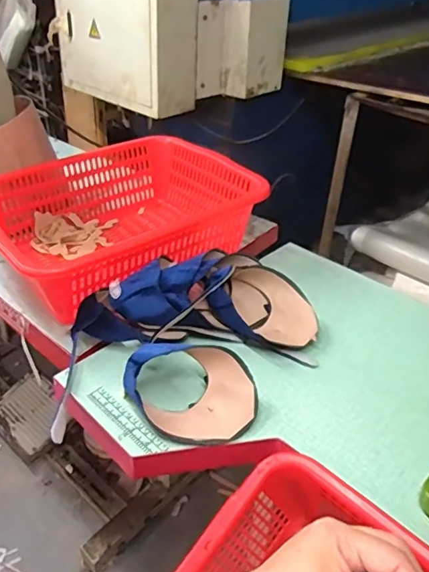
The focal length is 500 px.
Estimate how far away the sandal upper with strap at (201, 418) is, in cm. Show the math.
Endpoints: (126, 394), (257, 394)
True span ~ 15.1 cm
Span in the image = 257 - 126 = 131 px
Distance from the camera = focal length * true span / span in the image = 500 * 15.1 / 131 = 57.6 cm
